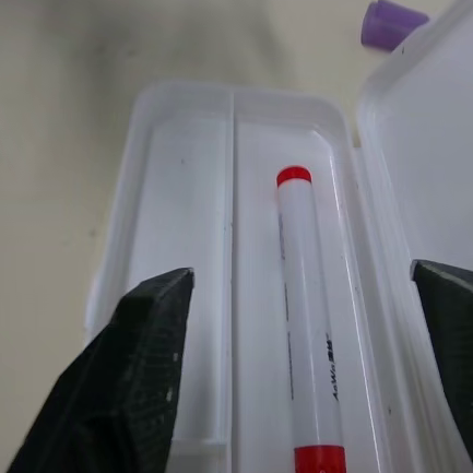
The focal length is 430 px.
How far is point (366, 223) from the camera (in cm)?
17.3
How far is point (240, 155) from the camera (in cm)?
19.4
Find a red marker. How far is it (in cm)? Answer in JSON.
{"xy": [320, 459], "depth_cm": 12.3}
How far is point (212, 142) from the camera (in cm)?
19.3
